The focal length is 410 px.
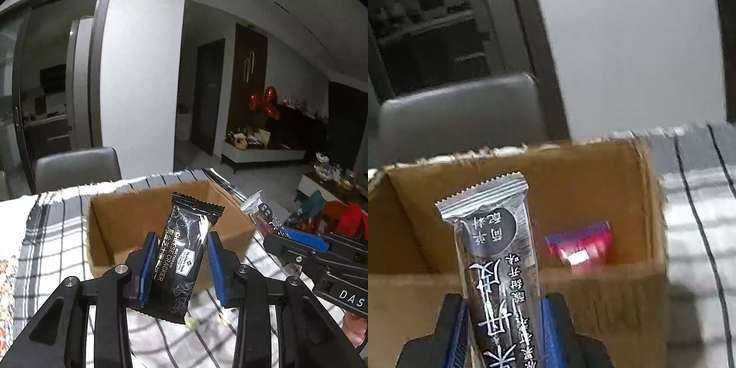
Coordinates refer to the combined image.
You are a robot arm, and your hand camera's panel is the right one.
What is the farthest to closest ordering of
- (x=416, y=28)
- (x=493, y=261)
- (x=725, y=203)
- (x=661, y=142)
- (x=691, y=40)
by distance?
(x=416, y=28)
(x=691, y=40)
(x=661, y=142)
(x=725, y=203)
(x=493, y=261)

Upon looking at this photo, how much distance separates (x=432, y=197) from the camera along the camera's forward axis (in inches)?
13.89

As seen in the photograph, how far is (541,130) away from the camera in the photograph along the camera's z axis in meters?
0.71

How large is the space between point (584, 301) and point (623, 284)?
0.071 feet

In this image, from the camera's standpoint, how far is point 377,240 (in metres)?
0.32

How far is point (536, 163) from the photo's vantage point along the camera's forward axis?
321mm

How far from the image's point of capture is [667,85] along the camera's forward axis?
1.35m

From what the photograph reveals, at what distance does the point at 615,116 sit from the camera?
1448 millimetres

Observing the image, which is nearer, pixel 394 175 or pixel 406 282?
pixel 406 282

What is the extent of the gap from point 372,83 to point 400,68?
6.531ft

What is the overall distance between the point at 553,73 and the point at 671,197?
1006 millimetres

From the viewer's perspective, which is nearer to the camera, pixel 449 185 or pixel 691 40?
pixel 449 185

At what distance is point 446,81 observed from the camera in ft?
11.58

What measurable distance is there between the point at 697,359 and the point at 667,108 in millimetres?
1220

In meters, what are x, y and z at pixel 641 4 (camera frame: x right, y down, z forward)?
(0.305, -0.584, 1.215)

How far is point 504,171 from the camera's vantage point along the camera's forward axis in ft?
1.08

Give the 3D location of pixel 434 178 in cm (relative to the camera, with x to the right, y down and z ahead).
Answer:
(-10.2, -0.5, 34.2)
